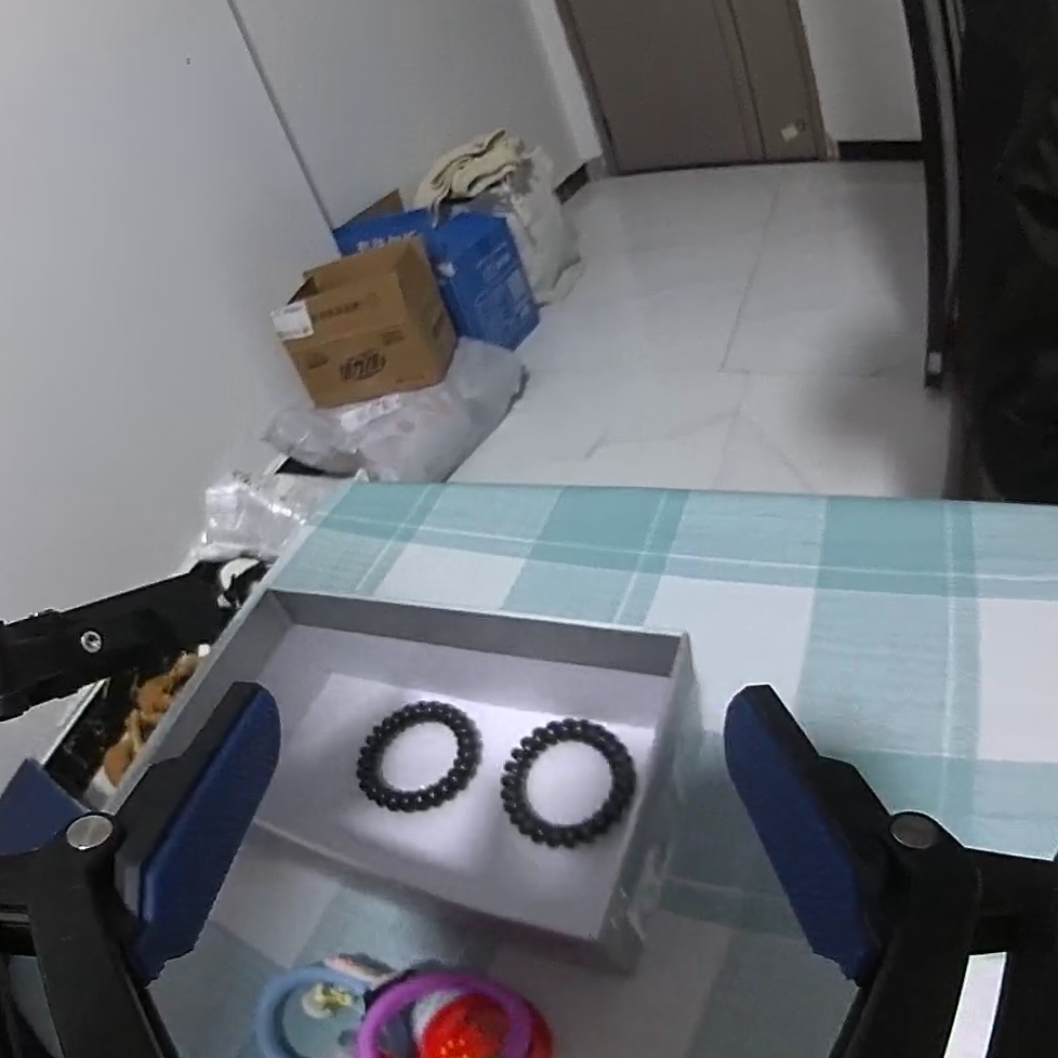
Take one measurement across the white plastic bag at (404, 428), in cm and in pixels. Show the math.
True size ≈ 42.1 cm
Edge pixels: (310, 467), (523, 381)
Size in pixels = sqrt((523 - 310)^2 + (467 - 381)^2) = 230 px
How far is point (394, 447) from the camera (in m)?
1.06
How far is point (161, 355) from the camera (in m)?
0.98
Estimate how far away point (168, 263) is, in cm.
96.3
